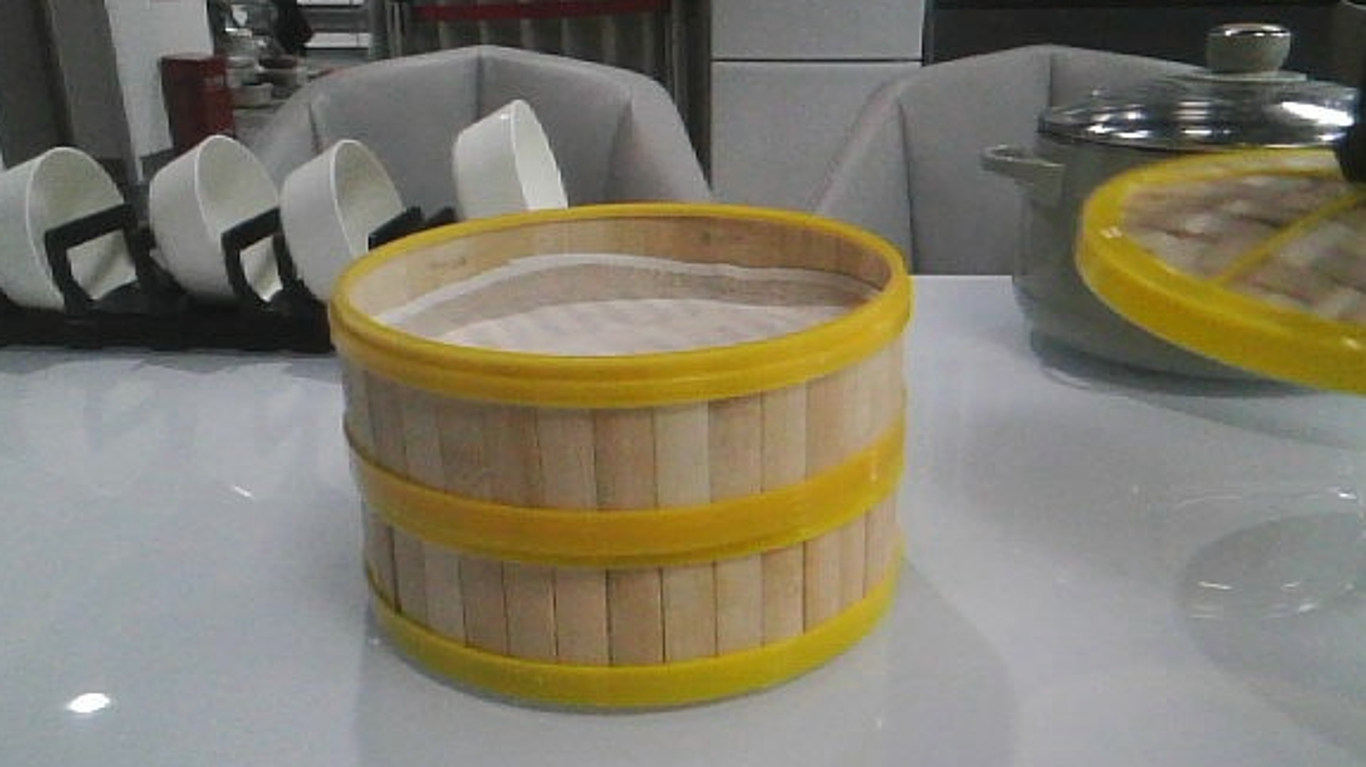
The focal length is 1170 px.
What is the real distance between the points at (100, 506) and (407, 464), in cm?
26.1
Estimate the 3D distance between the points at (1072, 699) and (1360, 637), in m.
0.128
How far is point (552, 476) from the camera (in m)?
0.366
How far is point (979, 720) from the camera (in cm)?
40.1
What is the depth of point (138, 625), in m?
0.462
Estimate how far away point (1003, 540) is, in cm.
52.3
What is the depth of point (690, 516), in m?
0.373
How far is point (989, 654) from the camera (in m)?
0.440
